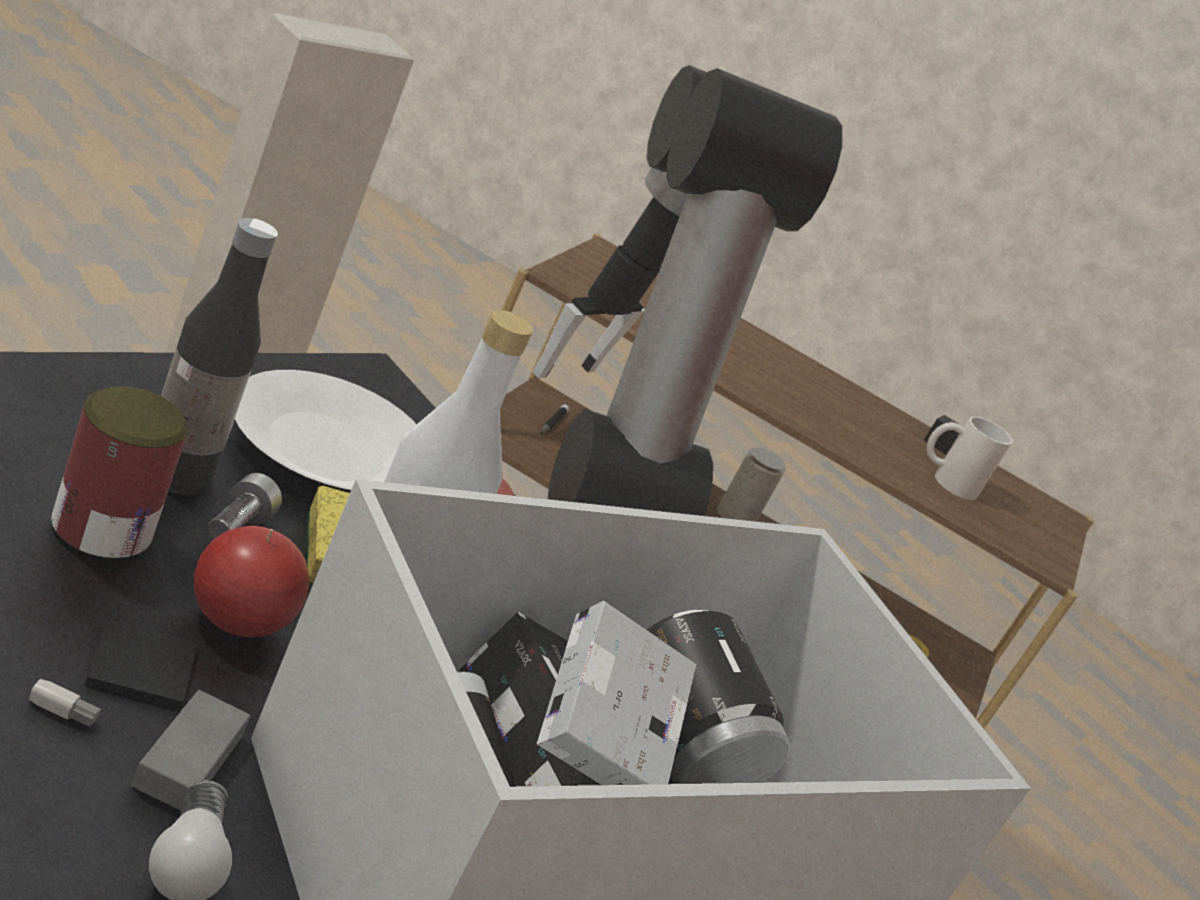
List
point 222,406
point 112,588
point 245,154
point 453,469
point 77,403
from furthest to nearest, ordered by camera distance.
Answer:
point 245,154 → point 77,403 → point 222,406 → point 112,588 → point 453,469

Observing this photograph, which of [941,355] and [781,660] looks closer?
[781,660]

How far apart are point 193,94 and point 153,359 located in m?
3.42

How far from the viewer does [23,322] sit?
3070 mm

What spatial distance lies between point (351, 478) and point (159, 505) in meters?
0.24

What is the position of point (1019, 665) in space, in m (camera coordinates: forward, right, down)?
(2.036, 0.576, 0.296)

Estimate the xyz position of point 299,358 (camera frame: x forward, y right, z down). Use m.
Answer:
(1.463, -0.297, -0.090)

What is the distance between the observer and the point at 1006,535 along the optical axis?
6.742 ft

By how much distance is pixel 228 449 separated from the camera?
1.28 m

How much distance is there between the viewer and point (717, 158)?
1.06 m

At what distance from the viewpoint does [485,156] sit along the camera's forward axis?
430.6 centimetres

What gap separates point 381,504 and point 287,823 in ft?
0.70

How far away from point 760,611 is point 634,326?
1.06 m

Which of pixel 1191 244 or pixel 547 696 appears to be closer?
pixel 547 696

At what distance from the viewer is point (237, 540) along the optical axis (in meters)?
1.06

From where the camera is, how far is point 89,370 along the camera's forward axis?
129.3cm

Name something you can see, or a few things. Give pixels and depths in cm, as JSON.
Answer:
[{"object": "plug", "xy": [63, 702], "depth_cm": 94.1}, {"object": "bottle", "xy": [218, 356], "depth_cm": 113.6}]

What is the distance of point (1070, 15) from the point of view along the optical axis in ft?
11.85
